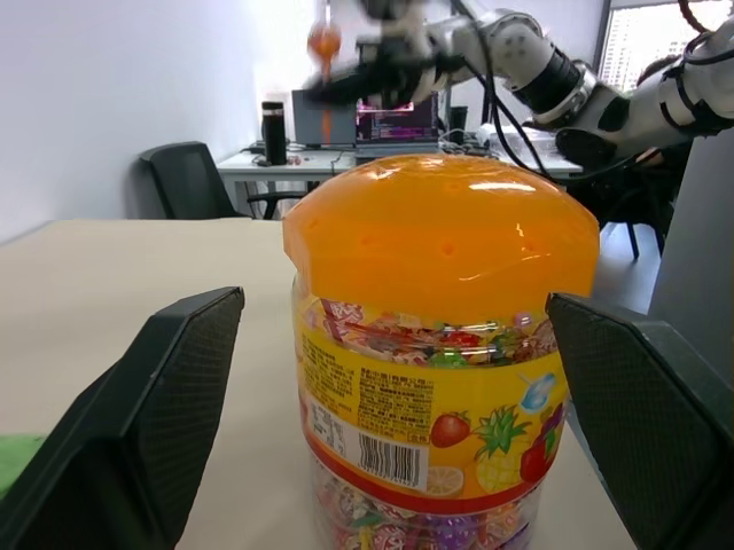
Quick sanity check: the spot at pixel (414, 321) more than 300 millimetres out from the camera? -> no
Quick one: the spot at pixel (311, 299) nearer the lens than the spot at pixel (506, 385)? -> no
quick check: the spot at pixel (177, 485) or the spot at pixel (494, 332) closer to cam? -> spot at pixel (177, 485)
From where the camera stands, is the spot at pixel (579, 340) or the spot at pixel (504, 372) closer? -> spot at pixel (579, 340)
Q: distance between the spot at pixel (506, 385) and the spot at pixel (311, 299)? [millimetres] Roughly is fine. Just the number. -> 76
